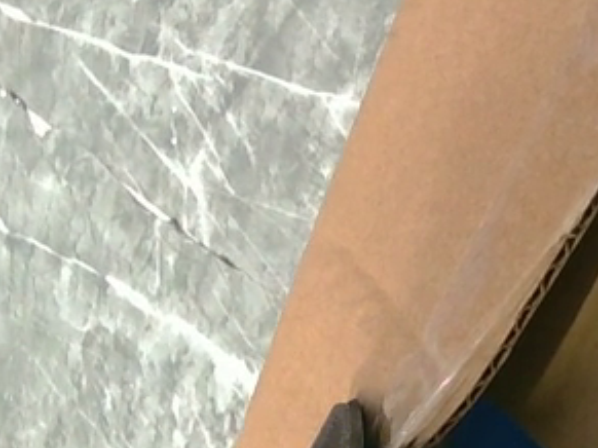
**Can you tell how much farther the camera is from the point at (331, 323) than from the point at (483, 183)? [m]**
0.021 m

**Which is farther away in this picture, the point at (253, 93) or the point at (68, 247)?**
The point at (68, 247)

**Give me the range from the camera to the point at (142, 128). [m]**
0.366 m

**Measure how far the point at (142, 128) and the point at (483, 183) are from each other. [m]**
0.255 m

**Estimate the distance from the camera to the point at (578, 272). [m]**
0.126 m

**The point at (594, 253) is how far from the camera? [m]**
0.124 m

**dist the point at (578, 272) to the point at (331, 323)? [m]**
0.049 m

